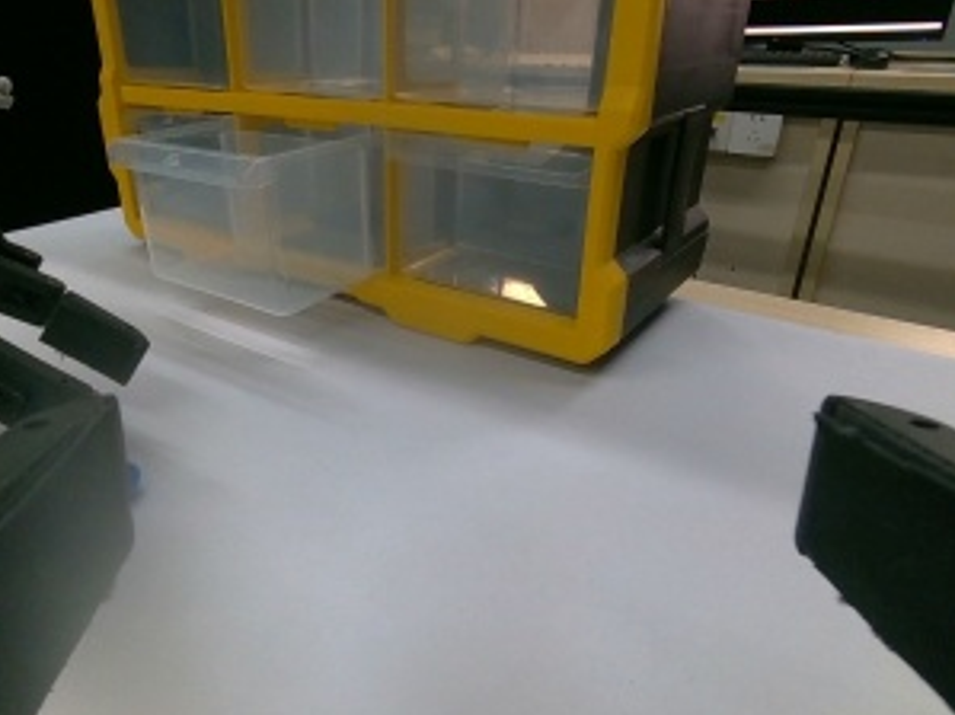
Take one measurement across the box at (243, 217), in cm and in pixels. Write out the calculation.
True span ≈ 12.4 cm
Opposite edges: (145, 227), (371, 206)
Span in the image = √((371 - 145)² + (227 - 206)²) = 227 px
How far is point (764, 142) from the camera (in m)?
1.398
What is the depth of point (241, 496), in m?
0.259
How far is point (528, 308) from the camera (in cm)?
35.4
